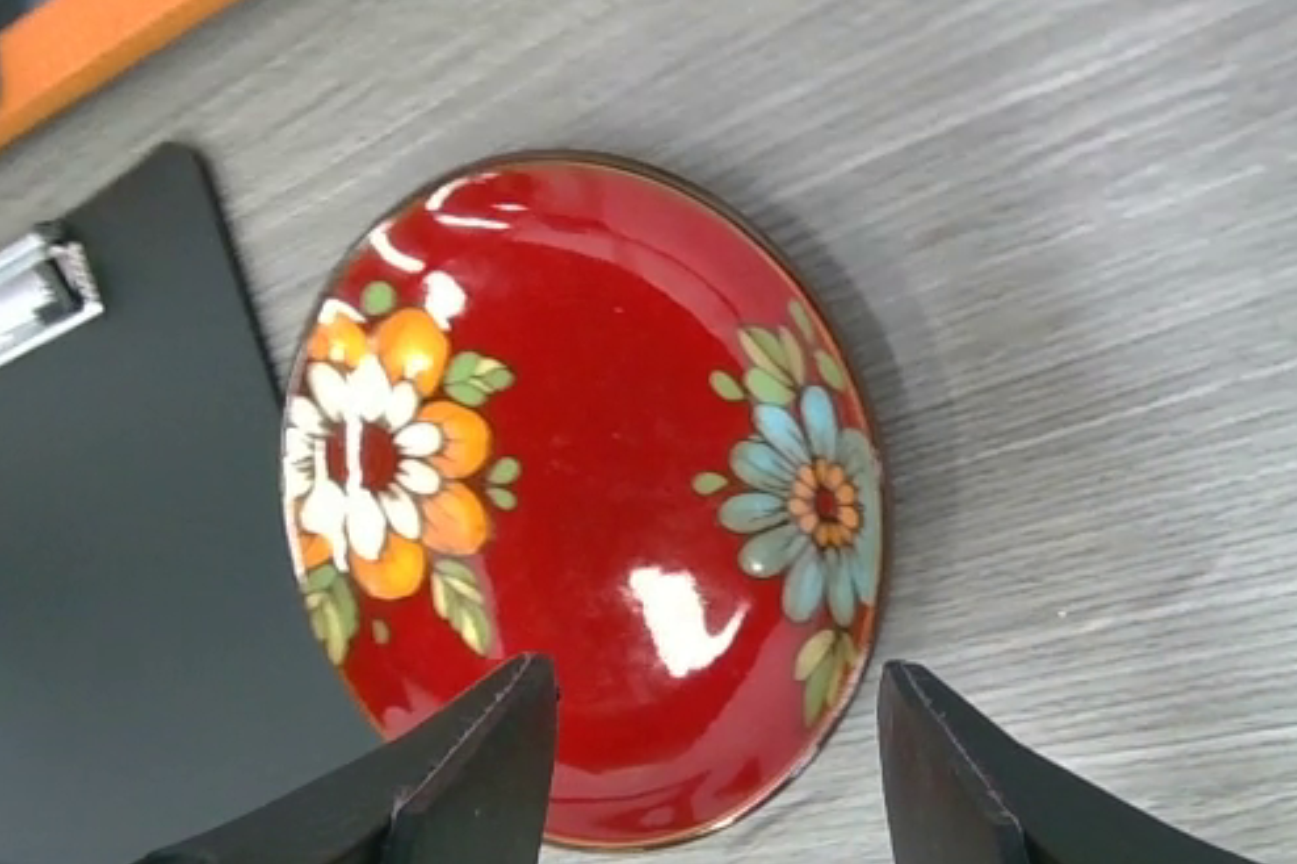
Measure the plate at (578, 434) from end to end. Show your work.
Physical size ≈ 14.8 cm
Edge pixels: (584, 156), (584, 846)
Size in pixels = 846 − 156 = 690 px
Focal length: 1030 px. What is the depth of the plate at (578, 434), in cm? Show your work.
Depth = focal length × physical size / size in pixels = 1030 × 14.8 / 690 = 22.1 cm
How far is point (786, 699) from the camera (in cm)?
21.3
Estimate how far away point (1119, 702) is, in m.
0.207
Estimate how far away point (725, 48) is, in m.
0.214
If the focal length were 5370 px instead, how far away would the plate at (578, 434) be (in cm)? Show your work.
Depth = focal length × physical size / size in pixels = 5370 × 14.8 / 690 = 115.2 cm
